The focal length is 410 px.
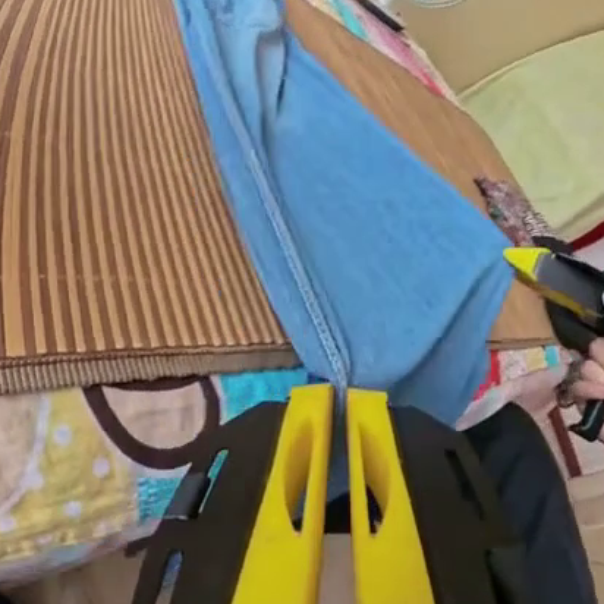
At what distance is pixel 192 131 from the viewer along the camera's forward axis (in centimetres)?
31.3

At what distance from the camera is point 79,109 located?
0.253 metres

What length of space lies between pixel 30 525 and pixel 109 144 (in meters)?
0.222

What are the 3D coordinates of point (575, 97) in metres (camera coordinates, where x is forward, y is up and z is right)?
(1.613, 1.042, 1.230)

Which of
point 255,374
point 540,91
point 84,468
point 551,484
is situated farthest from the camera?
point 540,91

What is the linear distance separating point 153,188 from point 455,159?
729 mm

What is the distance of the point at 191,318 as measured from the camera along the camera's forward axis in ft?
0.731

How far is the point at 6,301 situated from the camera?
0.163 meters

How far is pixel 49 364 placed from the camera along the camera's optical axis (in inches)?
6.35

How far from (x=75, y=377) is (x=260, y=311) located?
11.9 cm

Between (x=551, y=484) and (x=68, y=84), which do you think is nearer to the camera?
(x=68, y=84)

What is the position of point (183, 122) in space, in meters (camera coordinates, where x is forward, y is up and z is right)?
(0.312, 0.142, -0.092)

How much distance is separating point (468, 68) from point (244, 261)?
6.680 ft

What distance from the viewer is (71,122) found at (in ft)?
0.795

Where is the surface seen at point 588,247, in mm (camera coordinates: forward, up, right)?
(1902, 365, 1500)

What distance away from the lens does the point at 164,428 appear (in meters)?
0.190

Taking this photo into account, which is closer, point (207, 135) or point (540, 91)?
point (207, 135)

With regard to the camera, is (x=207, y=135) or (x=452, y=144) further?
(x=452, y=144)

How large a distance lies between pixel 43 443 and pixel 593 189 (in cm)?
209.5

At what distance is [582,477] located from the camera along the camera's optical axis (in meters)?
1.951

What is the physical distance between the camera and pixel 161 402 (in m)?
0.192

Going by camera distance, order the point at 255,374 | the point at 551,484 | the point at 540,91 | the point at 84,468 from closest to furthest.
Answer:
the point at 84,468 < the point at 255,374 < the point at 551,484 < the point at 540,91

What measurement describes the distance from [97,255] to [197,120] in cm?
17.0
